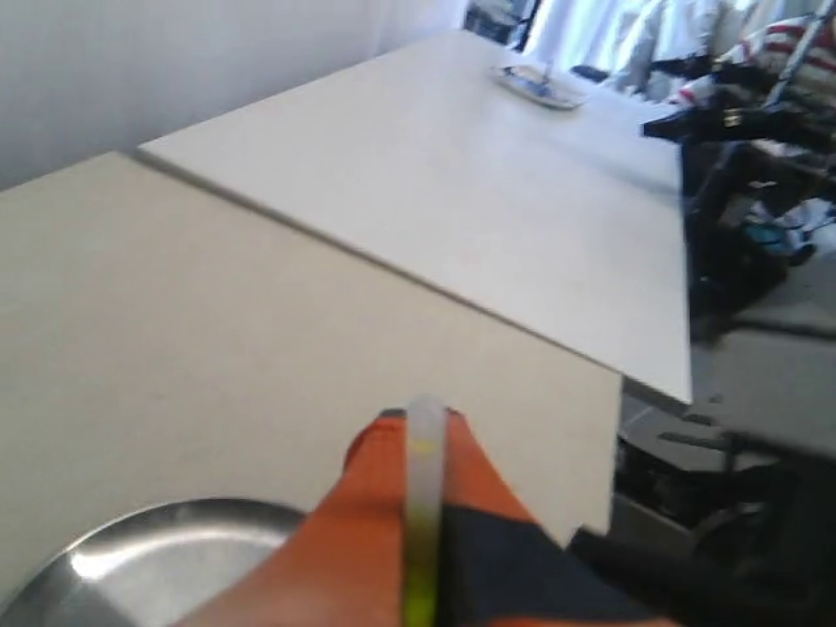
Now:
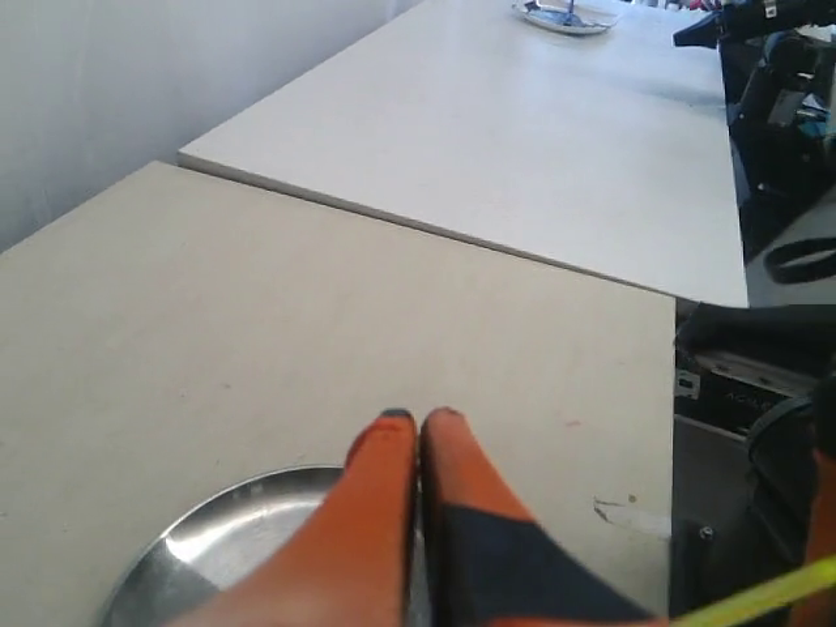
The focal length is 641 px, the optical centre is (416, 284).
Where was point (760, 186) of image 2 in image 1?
[703, 278]
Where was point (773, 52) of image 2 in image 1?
[731, 158]
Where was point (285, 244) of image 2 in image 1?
[243, 259]
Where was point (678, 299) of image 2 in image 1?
[625, 378]
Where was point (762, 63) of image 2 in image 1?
[719, 166]
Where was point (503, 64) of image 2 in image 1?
[480, 122]
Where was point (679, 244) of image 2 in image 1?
[629, 322]
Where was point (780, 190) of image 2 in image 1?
[722, 285]
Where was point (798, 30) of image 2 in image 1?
[756, 142]
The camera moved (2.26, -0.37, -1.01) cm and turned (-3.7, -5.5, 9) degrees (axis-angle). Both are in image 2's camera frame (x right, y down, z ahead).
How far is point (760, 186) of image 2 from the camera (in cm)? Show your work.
Match in image 1: (703, 278)
Lens distortion: small
Without the rotation = (703, 278) rotated by (3.7, 5.5, -9) degrees = (774, 183)
Shift in x = 774 − 760 = 14 px
Pixels from centre = 774 − 416 = 358 px
Depth = (focal length × move right − pixels from centre × move ahead) ÷ shift = (641 × 2.26 − 358 × (-1.01)) ÷ 14 = (1448.66 − (-361.58)) ÷ 14 = 1810.24 ÷ 14 = 129.3 cm
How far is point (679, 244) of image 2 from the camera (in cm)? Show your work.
Match in image 1: (629, 322)
Lens distortion: small
Without the rotation = (629, 322) rotated by (3.7, 5.5, -9) degrees = (700, 241)
Shift in x = 700 − 679 = 21 px
Pixels from centre = 700 − 416 = 284 px
Depth = (focal length × move right − pixels from centre × move ahead) ÷ shift = (641 × 2.26 − 284 × (-1.01)) ÷ 21 = (1448.66 − (-286.84)) ÷ 21 = 1735.5 ÷ 21 = 82.6 cm
